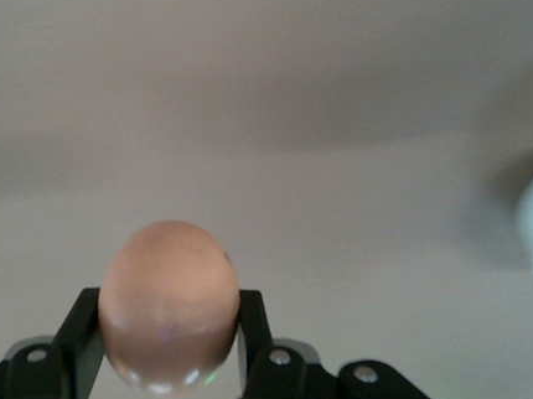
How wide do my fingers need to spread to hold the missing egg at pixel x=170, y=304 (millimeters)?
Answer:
41 millimetres
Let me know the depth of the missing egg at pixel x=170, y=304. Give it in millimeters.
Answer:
133 millimetres
